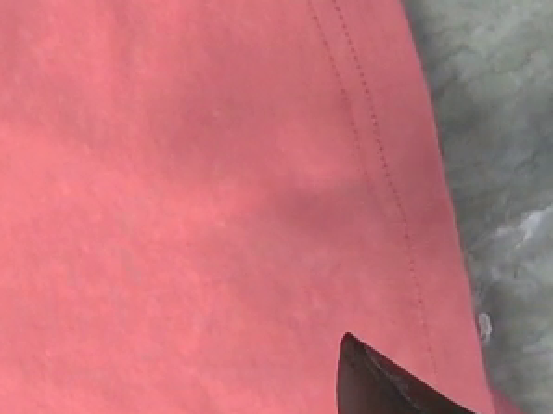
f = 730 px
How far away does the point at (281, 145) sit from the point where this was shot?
20.8 centimeters

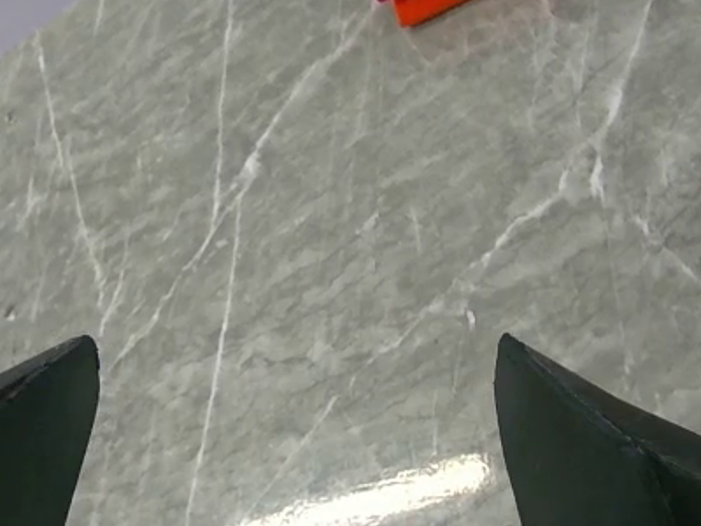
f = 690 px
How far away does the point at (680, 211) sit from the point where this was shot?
32.1 centimeters

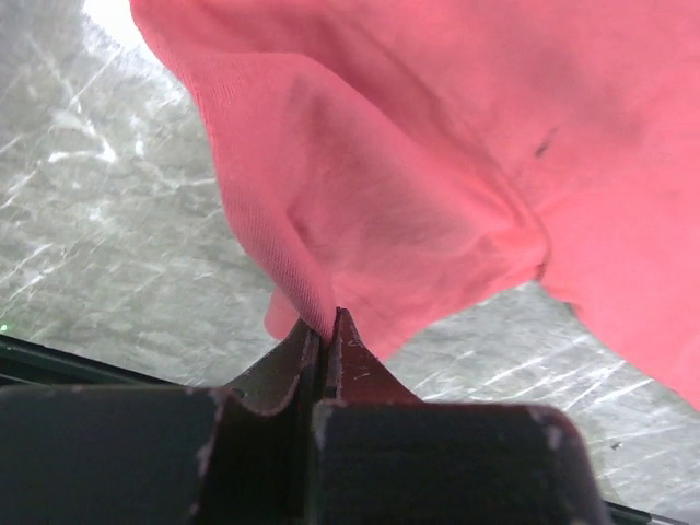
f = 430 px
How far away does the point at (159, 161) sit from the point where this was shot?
16.5 centimeters

